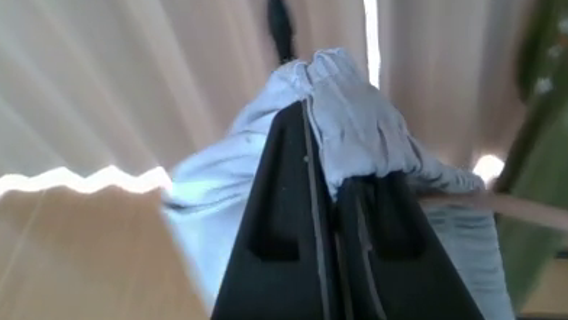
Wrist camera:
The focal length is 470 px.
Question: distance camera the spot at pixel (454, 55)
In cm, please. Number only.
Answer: 83.2

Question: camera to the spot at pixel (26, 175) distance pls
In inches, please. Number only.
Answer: 57.7

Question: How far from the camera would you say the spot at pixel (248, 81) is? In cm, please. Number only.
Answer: 95.6

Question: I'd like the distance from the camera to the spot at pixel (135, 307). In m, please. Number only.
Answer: 1.316

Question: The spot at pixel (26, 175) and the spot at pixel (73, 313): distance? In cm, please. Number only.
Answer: 45.2

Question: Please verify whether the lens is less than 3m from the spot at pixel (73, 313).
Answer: yep

